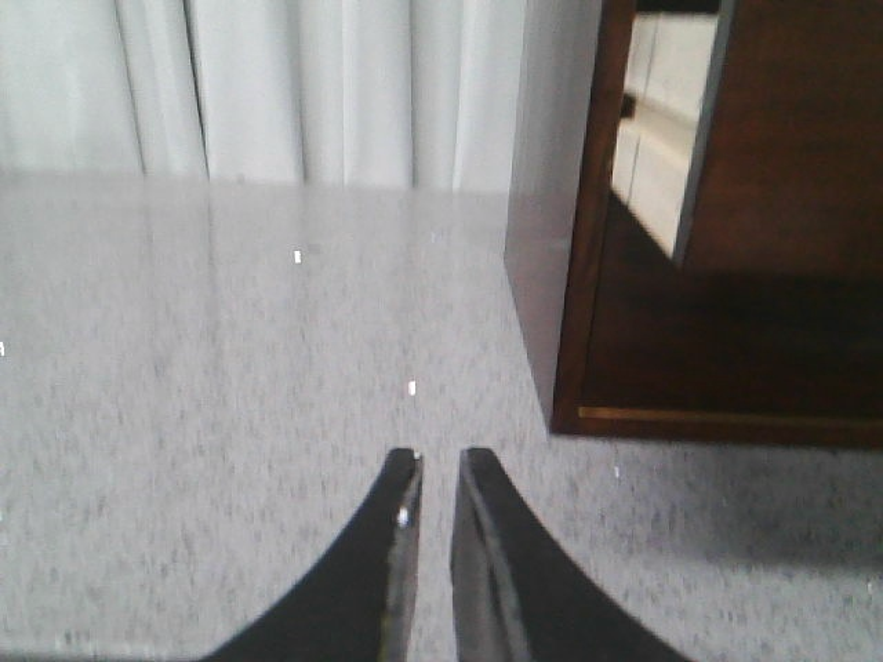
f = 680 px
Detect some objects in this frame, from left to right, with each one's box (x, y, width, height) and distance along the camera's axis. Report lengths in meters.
white curtain: [0, 0, 526, 192]; 0.737 m
dark brown wooden cabinet: [548, 0, 335, 445]; 0.276 m

